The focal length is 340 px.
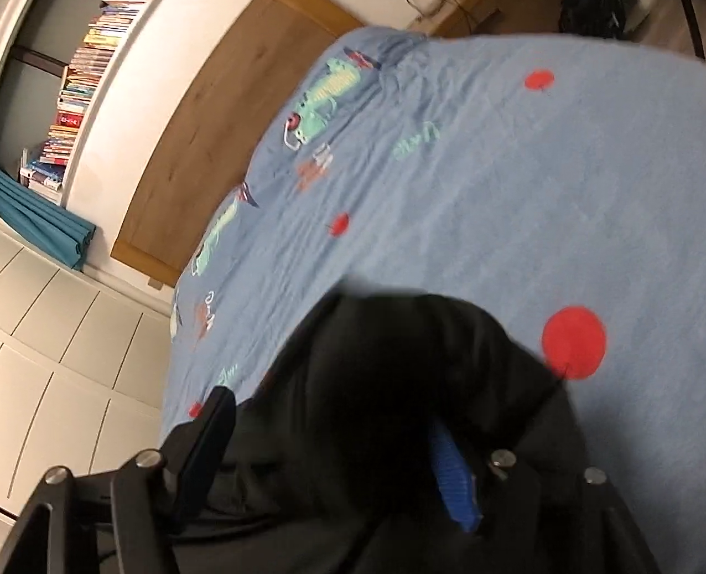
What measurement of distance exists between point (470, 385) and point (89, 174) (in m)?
1.835

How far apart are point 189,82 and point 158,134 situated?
0.278 metres

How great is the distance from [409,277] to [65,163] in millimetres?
1835

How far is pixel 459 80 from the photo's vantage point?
0.436 metres

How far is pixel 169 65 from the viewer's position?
1045 mm

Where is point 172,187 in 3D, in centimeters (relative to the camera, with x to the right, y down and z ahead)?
(-81.0, -46.0, 134.2)

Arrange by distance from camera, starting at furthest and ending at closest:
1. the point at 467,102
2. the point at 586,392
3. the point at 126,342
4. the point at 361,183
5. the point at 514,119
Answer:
1. the point at 126,342
2. the point at 361,183
3. the point at 467,102
4. the point at 514,119
5. the point at 586,392

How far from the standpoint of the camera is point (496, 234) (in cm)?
26.2

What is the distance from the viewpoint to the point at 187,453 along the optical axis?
71 mm

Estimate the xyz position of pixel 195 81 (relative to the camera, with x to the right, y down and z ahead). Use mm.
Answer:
(-621, -852, 1096)

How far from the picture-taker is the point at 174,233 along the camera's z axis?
147.0cm

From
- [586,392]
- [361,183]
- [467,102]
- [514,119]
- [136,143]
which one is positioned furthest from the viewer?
[136,143]

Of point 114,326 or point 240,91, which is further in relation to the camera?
point 114,326

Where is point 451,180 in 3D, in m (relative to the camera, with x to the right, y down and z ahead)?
(0.107, -0.114, 0.342)

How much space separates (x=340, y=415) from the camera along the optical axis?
0.380 feet

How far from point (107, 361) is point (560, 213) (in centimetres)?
175.0

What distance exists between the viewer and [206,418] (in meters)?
0.088

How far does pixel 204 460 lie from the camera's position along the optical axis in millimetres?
77

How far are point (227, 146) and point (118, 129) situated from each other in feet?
1.822

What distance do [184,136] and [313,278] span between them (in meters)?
1.158

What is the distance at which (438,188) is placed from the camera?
354 mm

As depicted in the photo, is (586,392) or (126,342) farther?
(126,342)

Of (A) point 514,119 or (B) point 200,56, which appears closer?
(A) point 514,119
